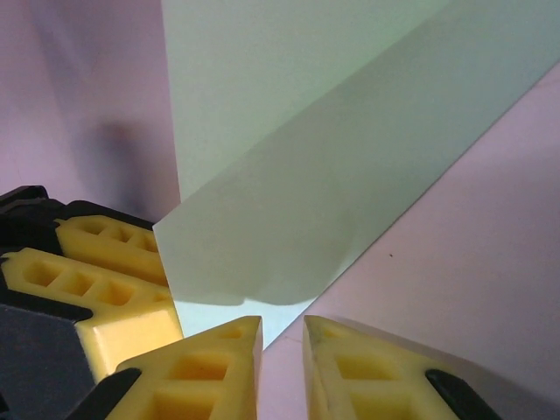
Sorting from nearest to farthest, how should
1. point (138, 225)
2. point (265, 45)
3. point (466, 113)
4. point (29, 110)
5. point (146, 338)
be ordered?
point (466, 113)
point (265, 45)
point (146, 338)
point (138, 225)
point (29, 110)

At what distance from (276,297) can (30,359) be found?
7.6cm

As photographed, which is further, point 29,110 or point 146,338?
point 29,110

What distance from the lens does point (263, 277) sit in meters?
0.114

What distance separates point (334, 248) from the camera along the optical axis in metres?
0.092

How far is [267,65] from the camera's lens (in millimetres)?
90

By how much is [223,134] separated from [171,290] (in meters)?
0.057

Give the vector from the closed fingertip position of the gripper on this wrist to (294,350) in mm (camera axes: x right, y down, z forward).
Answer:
(4, 14, 23)

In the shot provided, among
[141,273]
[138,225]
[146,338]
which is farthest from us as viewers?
[138,225]

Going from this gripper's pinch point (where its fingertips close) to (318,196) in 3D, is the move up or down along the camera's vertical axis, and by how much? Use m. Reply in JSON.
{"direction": "up", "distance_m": 0.037}

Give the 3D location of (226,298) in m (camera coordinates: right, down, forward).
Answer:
(-0.018, 0.031, 0.121)

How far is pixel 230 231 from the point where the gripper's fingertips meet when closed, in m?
0.038

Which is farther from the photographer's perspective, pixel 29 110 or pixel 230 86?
pixel 29 110

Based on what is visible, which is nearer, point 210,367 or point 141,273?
point 210,367

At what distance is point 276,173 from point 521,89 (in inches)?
2.36

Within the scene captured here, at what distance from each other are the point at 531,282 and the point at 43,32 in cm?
25.1

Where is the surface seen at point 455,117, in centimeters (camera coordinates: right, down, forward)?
(3.3, -1.7, 6.3)

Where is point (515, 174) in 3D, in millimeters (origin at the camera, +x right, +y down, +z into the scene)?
(41, -6, 59)

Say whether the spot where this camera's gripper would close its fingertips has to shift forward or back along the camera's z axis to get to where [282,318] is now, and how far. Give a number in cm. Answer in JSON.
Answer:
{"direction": "forward", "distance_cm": 2.2}

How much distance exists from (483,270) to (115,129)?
16.1 cm

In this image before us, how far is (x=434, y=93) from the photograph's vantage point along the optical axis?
0.212 feet

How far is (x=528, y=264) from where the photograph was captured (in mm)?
62

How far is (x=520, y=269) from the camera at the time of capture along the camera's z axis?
0.063 m

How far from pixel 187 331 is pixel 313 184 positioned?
2.69 inches

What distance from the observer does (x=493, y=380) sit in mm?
72

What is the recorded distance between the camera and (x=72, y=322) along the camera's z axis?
96 mm

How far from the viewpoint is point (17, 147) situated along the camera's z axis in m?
0.332
